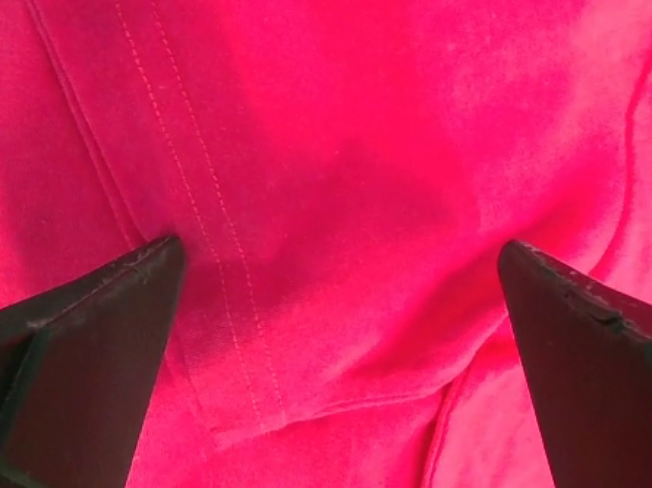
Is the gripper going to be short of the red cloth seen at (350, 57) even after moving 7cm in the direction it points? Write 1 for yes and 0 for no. 0
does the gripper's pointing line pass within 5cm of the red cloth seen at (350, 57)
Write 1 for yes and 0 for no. 1
